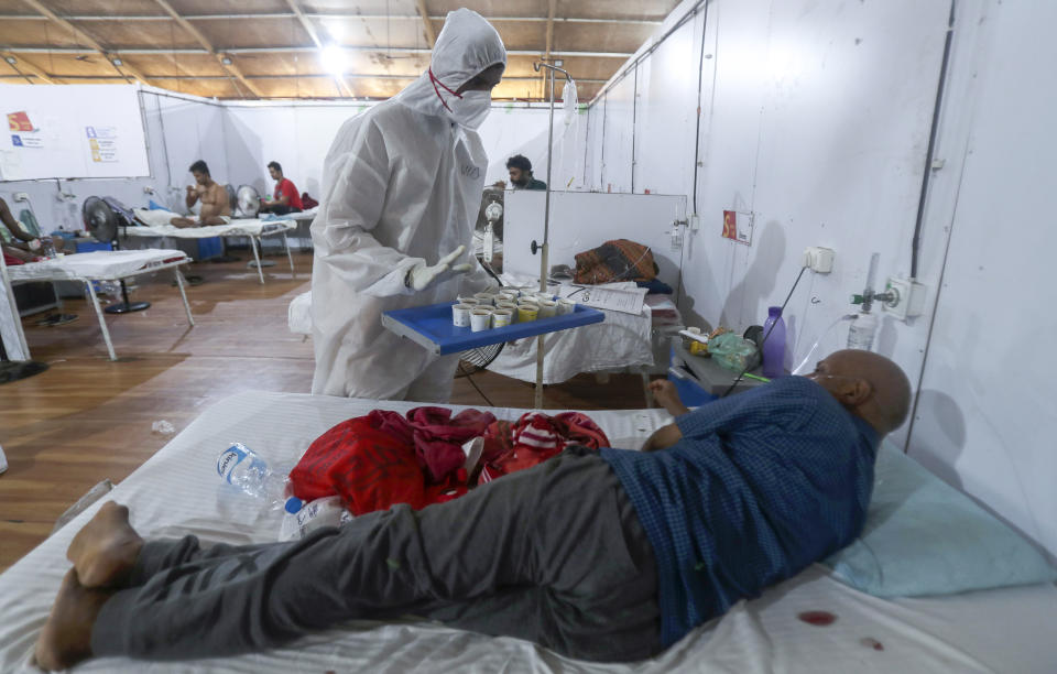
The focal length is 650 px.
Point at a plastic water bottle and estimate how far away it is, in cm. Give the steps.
Pixel: (774, 343)
Edge pixels: (773, 376), (774, 306)
Apparent size = sqrt((774 - 773)^2 + (376 - 306)^2) = 70 px
Actual size ≈ 21.3 cm
Distance from the camera = focal length * actual size / apparent size = 650 * 21.3 / 70 = 197.8 cm
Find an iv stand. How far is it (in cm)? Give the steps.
Pixel: (545, 223)
Edge pixels: (538, 408), (552, 67)
Apparent size = sqrt((552 - 538)^2 + (408 - 67)^2) = 341 px
Actual size ≈ 104.2 cm
Distance from the camera = focal length * actual size / apparent size = 650 * 104.2 / 341 = 198.6 cm
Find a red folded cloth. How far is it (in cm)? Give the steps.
Pixel: (428, 454)
Edge pixels: (290, 476), (600, 430)
Apparent size = sqrt((600 - 290)^2 + (476 - 430)^2) = 313 px
Actual size ≈ 67.9 cm
Distance from the camera = focal length * actual size / apparent size = 650 * 67.9 / 313 = 141.0 cm
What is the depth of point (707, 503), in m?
1.103
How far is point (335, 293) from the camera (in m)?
1.789
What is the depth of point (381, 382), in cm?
185.1
